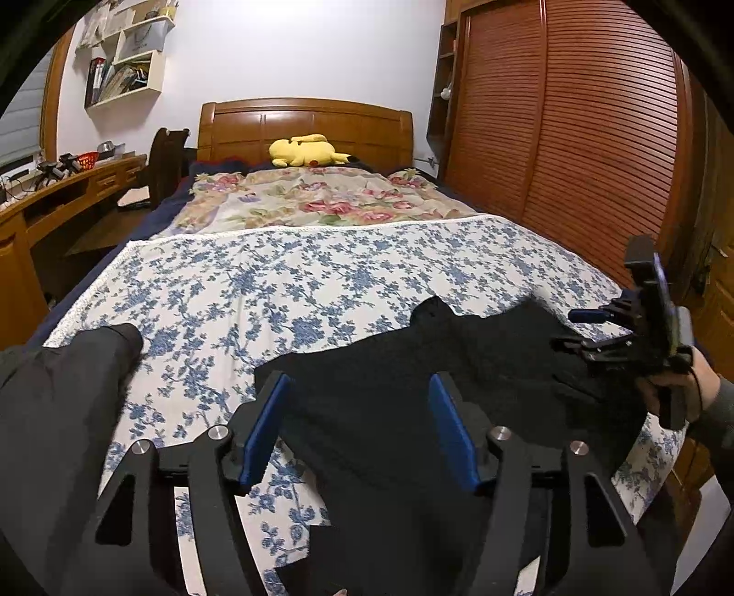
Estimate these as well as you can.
**Work out how much farther the point at (150, 123) lies from the camera than the point at (322, 319) does.**
706 millimeters

**Quick one: depth of the point at (251, 344)?**
327 millimeters

**How far into the scene is the point at (353, 241), counting from the camera?**
661 millimeters

**Find the depth of the point at (158, 245).**
556 millimeters

**Camera distance of the point at (381, 230)?**
740 millimeters

